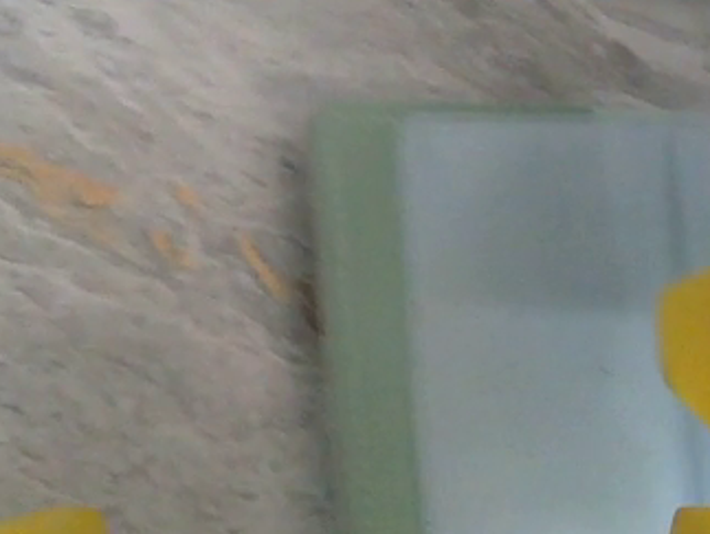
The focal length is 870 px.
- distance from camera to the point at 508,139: 163 mm
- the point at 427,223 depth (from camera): 154 mm
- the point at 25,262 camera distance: 139 mm
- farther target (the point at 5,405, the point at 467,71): the point at 467,71
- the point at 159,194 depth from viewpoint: 146 mm
